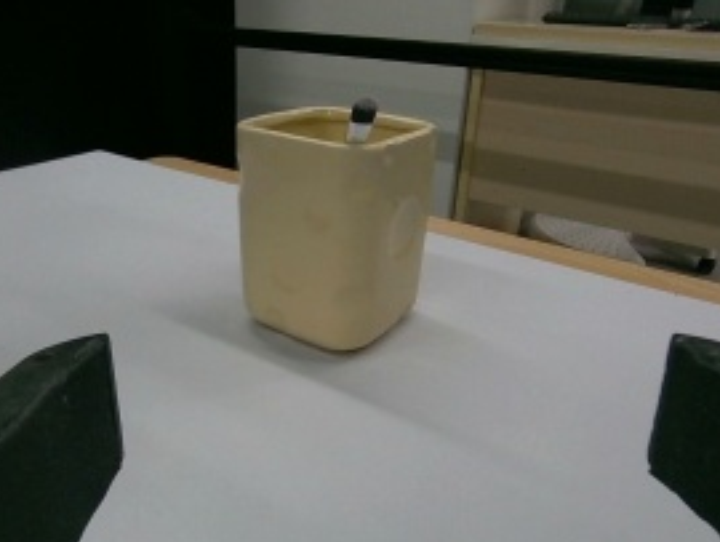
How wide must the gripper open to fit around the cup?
About 9.6 cm.
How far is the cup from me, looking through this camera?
The cup sits about 25.8 cm away.
